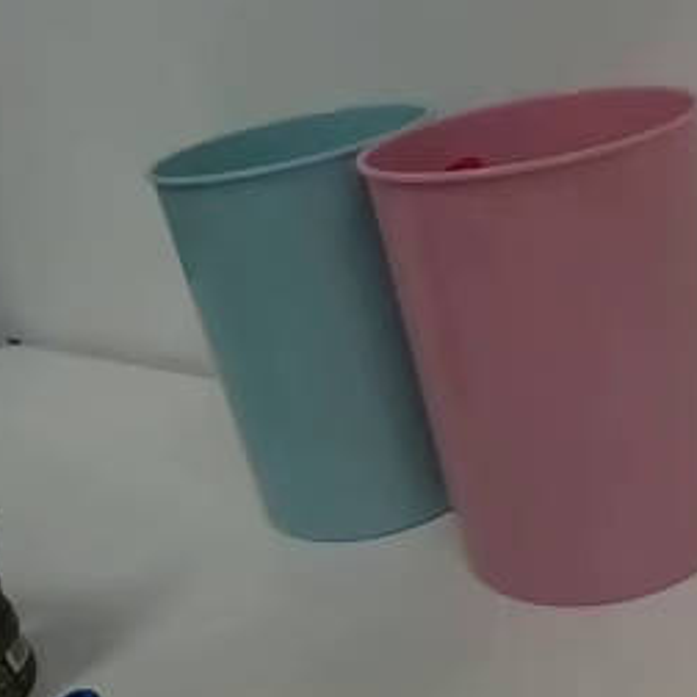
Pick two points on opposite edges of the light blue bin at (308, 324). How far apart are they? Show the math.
Real span ≈ 26.6 cm
Edges: (286, 120), (310, 539)
Apparent span = √((310 - 286)² + (539 - 120)²) = 420 px
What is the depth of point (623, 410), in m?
0.491
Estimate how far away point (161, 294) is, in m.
0.906
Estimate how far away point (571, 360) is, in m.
0.476
